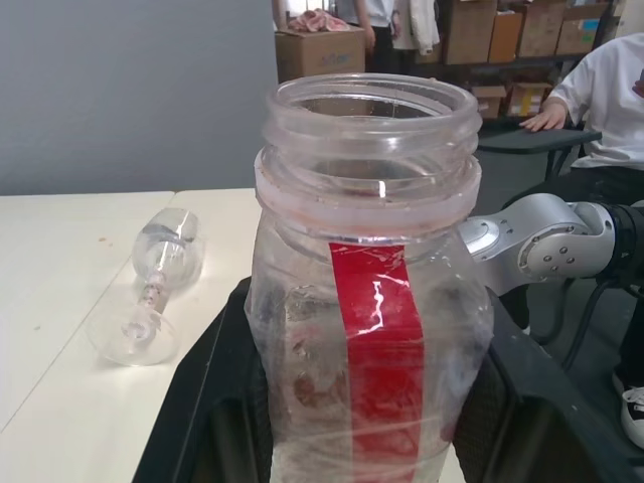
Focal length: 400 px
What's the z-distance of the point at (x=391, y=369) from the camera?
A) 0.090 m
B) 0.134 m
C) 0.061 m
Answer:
C)
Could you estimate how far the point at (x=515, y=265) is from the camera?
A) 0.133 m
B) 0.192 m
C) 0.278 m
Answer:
C)
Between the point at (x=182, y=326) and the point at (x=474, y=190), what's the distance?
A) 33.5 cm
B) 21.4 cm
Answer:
A)
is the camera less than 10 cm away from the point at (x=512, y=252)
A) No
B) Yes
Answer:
A)
